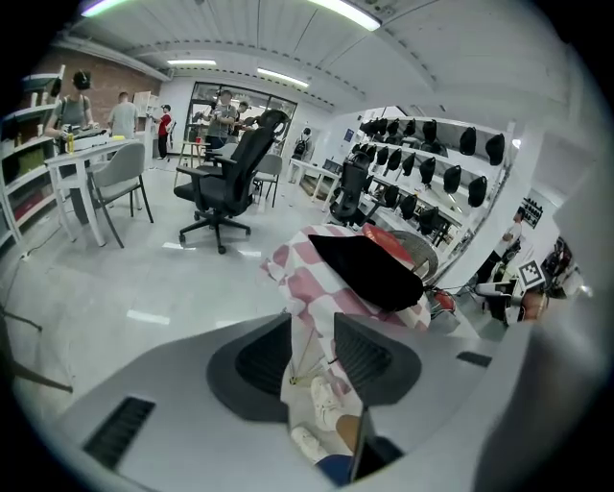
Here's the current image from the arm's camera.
**Question:** Looking at this photo, is pixel (196,286) or pixel (189,207) farther from where the picture was taken?
A) pixel (196,286) B) pixel (189,207)
**Answer:** B

**Question:** Looking at this photo, is pixel (367,308) or pixel (208,224) farther from where the picture was taken?
A) pixel (208,224) B) pixel (367,308)
**Answer:** A

**Question:** If I'm looking through this camera, how far away is pixel (272,218)?
A) 3.47 m B) 1.93 m
**Answer:** B

**Question:** What's the range from the camera to pixel (381,206)?
A) 0.92 m B) 1.67 m
**Answer:** B

